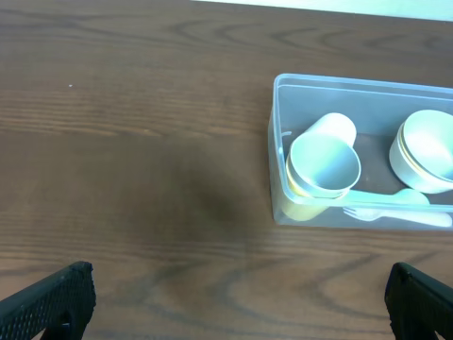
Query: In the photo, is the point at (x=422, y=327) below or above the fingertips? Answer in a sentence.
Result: The point at (x=422, y=327) appears below the fingertips in the photo.
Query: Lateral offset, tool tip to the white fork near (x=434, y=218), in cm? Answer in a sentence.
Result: To be in line with the white fork near (x=434, y=218), the fingertips should slide 24.1 centimeters right.
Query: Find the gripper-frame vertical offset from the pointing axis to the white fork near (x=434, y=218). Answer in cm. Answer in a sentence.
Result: For the arm to point straight at the white fork near (x=434, y=218), its up/down shift in gripper coordinates is 14.0 centimeters down.
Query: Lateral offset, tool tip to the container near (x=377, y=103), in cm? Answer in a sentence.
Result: To be in line with the container near (x=377, y=103), the fingertips should slide 20.1 centimeters right.
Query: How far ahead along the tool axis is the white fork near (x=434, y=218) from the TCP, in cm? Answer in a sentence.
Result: The remaining forward travel before the fingers are even with the white fork near (x=434, y=218) is 23.7 centimeters.
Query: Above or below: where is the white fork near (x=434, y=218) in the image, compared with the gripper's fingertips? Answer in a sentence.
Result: In the image, the white fork near (x=434, y=218) is above the gripper's fingertips.
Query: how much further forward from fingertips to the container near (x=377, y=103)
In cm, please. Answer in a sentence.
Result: The forward offset of the container near (x=377, y=103) from the gripper's fingertips along the gripper's pointing direction is 36.3 centimeters.
